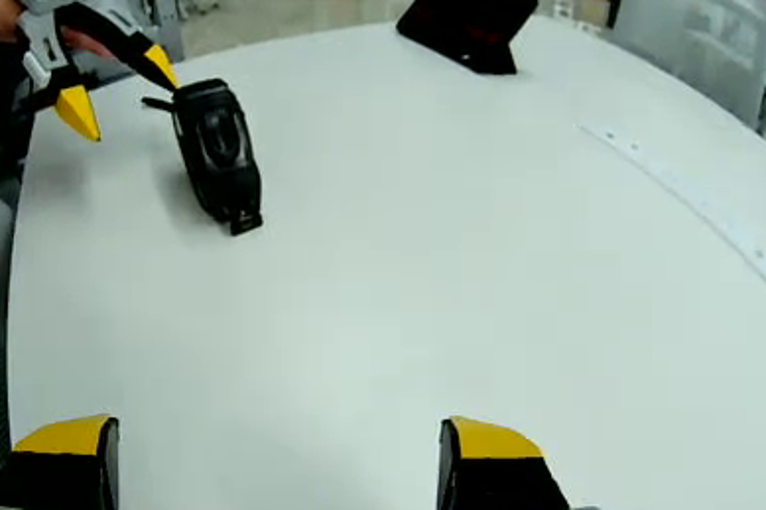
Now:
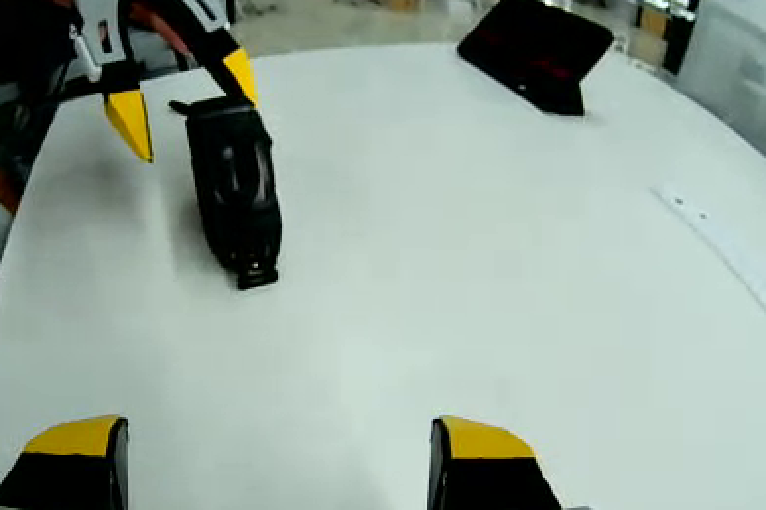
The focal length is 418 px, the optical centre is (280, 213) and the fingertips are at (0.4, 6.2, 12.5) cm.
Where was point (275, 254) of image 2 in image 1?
[258, 203]
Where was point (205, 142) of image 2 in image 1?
[192, 117]
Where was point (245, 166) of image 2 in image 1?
[228, 132]
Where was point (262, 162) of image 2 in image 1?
[241, 129]
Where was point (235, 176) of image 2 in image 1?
[221, 140]
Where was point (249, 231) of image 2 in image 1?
[235, 186]
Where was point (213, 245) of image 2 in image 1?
[204, 202]
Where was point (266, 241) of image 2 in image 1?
[250, 194]
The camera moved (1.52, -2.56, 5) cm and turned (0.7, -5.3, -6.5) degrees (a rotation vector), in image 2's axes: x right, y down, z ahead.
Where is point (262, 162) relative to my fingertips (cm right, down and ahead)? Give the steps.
Same point in image 1: (241, 129)
Lens distortion: small
With the camera's turn undone = (241, 129) rotated by (-0.7, 5.3, 6.5) degrees = (289, 133)
Parallax in y = 133 − 162 = -29 px
Pixels from centre = 133 − 213 = -80 px
Depth = (focal length × move down − pixels from centre × move ahead) ÷ parallax = (418 × (-2.56) − (-80) × 5) ÷ (-29) = (-1070.08 − (-400)) ÷ (-29) = -670.08 ÷ (-29) = 23.1 cm
Right of the camera = (x − centre x) × depth ÷ focal length = (262 − 280) × 23.1 ÷ 418 = -1.0 cm
Down from the camera = (y − centre y) × depth ÷ focal length = (162 − 213) × 23.1 ÷ 418 = -2.8 cm
Offset = (right, down, depth) − fingertips = (-1.0, -2.8, 23.1) − (0.4, 6.2, 12.5) = (-1.4, -9.0, 10.6) cm
Between the fingers? no
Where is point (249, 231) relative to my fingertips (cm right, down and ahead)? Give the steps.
Same point in image 1: (235, 186)
Lens distortion: small
With the camera's turn undone = (235, 186) rotated by (-0.7, 5.3, 6.5) degrees = (277, 189)
Parallax in y = 189 − 231 = -42 px
Pixels from centre = 189 − 213 = -24 px
Depth = (focal length × move down − pixels from centre × move ahead) ÷ parallax = (418 × (-2.56) − (-24) × 5) ÷ (-42) = (-1070.08 − (-120)) ÷ (-42) = -950.08 ÷ (-42) = 22.6 cm
Right of the camera = (x − centre x) × depth ÷ focal length = (249 − 280) × 22.6 ÷ 418 = -1.7 cm
Down from the camera = (y − centre y) × depth ÷ focal length = (231 − 213) × 22.6 ÷ 418 = 1.0 cm
Offset = (right, down, depth) − fingertips = (-1.7, 1.0, 22.6) − (0.4, 6.2, 12.5) = (-2.1, -5.2, 10.1) cm
Between the fingers? no
